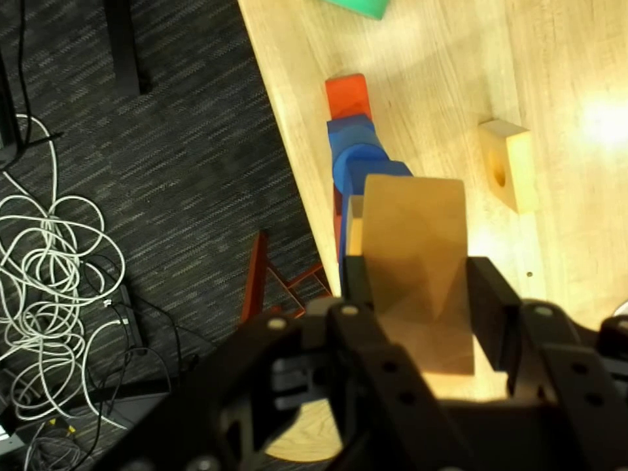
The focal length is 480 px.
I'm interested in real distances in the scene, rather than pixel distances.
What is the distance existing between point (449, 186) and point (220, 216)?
4.550 ft

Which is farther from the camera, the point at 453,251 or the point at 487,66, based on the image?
the point at 487,66

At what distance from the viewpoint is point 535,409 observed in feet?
0.30

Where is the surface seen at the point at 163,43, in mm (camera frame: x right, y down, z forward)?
(-416, -531, 1344)

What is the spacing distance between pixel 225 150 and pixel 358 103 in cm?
106.9

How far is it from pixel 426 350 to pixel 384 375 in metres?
0.07

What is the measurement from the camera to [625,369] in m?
0.11

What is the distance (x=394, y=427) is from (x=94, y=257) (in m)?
1.65

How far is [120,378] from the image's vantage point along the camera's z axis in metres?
1.59

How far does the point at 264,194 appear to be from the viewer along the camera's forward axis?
149.8 cm

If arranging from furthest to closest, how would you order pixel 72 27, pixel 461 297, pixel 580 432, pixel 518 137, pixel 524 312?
pixel 72 27, pixel 518 137, pixel 461 297, pixel 524 312, pixel 580 432

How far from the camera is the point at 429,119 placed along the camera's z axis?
0.48m

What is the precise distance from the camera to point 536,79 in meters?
0.46

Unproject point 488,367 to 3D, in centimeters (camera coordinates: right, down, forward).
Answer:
(22.1, 16.7, 59.9)

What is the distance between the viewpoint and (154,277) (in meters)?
1.60

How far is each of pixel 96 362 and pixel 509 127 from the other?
1645 millimetres

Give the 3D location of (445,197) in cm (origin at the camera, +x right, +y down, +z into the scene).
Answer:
(5.0, -1.4, 17.9)

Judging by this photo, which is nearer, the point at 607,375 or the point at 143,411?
the point at 607,375

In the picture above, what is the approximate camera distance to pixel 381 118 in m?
0.48

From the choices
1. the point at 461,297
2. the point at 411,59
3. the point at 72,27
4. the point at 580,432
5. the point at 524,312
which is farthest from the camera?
the point at 72,27

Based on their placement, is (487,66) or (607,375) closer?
(607,375)

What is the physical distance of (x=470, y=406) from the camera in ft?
0.30

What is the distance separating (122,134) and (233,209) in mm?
385
